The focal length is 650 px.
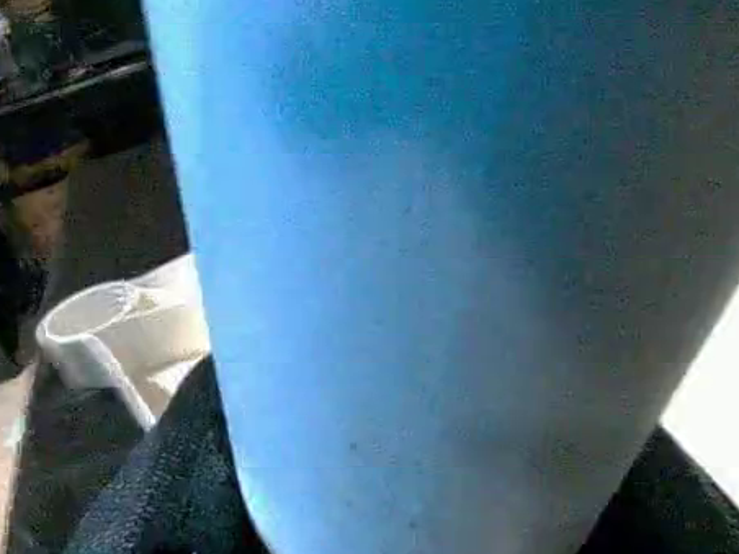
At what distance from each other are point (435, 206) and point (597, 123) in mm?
11

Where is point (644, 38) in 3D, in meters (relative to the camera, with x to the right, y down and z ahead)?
(0.015, -0.013, 0.037)

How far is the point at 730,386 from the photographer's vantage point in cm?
27.1

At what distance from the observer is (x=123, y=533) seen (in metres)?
0.068

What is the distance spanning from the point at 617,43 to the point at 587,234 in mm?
12

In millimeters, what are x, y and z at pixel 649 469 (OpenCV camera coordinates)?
(34, 24, 79)

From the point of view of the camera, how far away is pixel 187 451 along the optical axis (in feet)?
0.261

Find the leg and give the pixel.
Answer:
(427, 244)

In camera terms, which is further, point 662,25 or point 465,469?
point 465,469

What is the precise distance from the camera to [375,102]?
40 millimetres

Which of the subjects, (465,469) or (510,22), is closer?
(510,22)

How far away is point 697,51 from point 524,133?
0.010 metres

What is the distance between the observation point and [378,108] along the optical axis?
4.1 cm

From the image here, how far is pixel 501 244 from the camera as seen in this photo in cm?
4.4

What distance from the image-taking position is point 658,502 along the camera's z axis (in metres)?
0.076

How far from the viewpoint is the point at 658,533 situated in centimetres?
7.4
